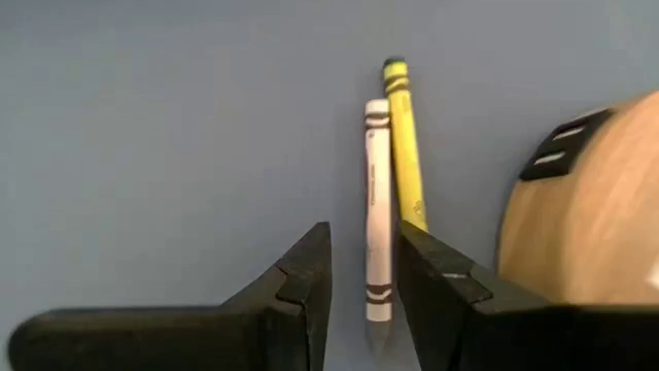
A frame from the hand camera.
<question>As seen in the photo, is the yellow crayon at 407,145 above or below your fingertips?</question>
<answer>above</answer>
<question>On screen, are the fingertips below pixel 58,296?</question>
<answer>no</answer>
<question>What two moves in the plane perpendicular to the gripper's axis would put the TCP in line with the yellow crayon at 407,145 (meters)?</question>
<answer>0.017 to the right, 0.027 up</answer>
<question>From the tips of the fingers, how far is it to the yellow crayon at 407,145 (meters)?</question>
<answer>0.039</answer>
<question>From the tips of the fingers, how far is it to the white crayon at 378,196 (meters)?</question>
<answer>0.018</answer>
